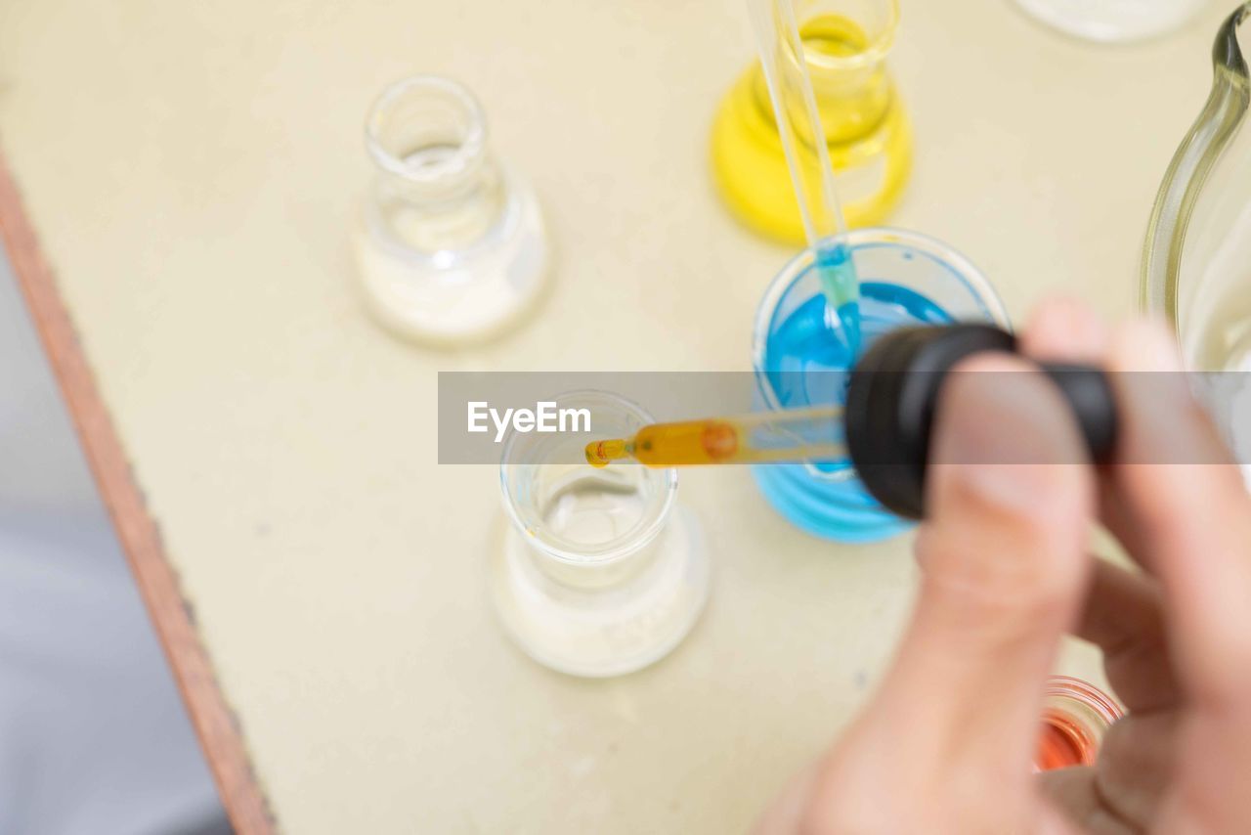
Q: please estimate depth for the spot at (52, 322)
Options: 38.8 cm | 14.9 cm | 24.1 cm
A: 38.8 cm
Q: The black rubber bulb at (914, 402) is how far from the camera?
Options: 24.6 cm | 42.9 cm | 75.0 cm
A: 24.6 cm
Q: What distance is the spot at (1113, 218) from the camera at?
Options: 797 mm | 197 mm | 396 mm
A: 396 mm
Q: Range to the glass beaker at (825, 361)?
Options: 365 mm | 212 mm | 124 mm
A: 365 mm
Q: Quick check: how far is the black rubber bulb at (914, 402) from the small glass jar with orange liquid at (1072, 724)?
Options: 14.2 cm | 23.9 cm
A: 14.2 cm
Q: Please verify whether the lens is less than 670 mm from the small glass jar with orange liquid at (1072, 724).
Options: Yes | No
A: Yes
